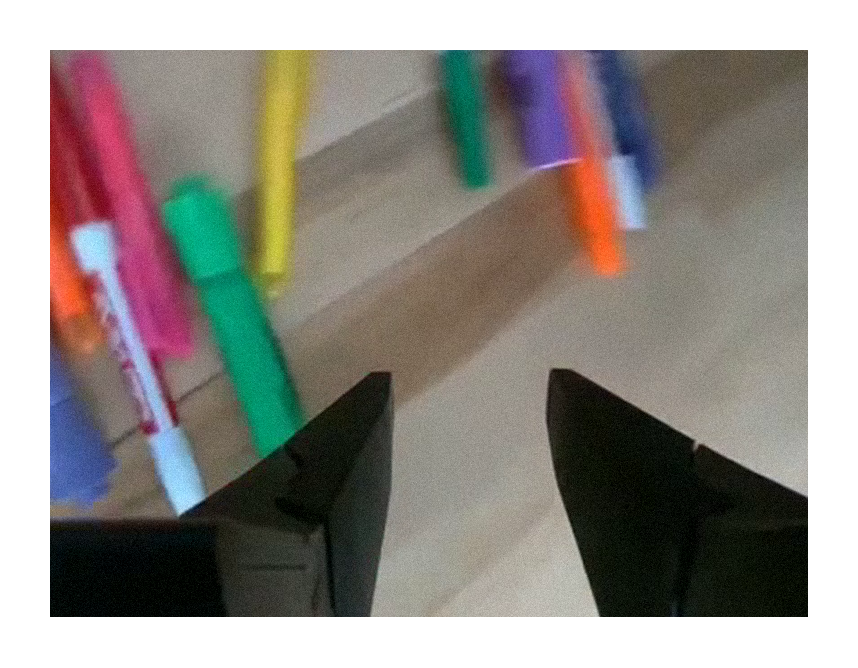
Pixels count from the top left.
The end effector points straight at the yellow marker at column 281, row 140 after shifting 5.3 cm to the left and 3.7 cm up.
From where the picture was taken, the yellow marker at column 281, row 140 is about 17.6 cm away.
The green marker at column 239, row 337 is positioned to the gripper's left.
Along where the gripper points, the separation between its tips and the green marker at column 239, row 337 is 5.8 cm.
